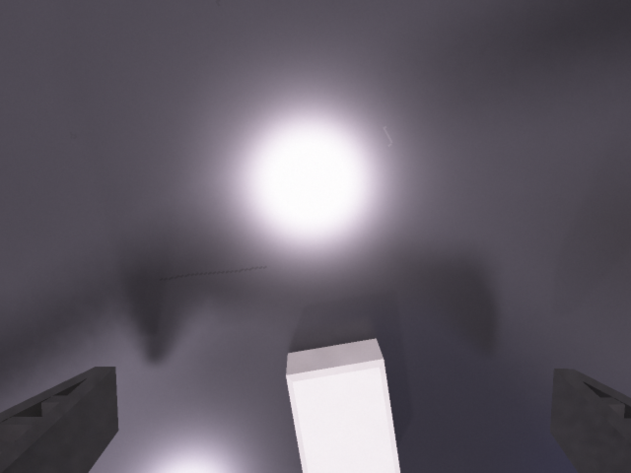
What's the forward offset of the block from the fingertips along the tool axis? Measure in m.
0.006m
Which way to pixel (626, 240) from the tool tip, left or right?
right
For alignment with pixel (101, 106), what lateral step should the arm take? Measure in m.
0.052m left
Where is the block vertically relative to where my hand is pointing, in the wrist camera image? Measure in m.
0.005m down
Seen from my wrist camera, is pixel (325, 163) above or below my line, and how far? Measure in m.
0.048m up
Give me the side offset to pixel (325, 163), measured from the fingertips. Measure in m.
0.002m left
